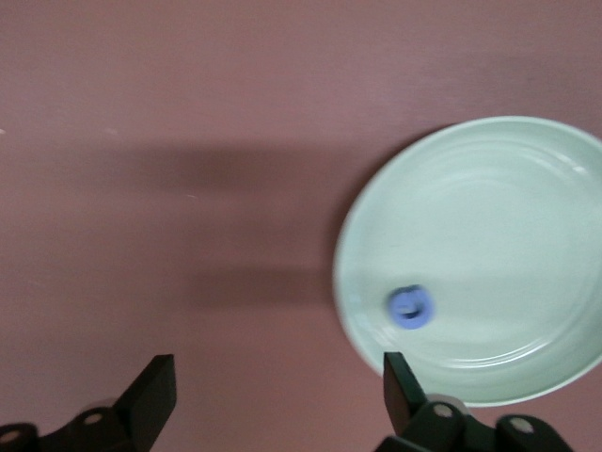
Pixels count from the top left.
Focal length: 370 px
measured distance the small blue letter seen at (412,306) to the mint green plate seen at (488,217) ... 0.080 metres
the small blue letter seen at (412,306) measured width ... 0.032 metres
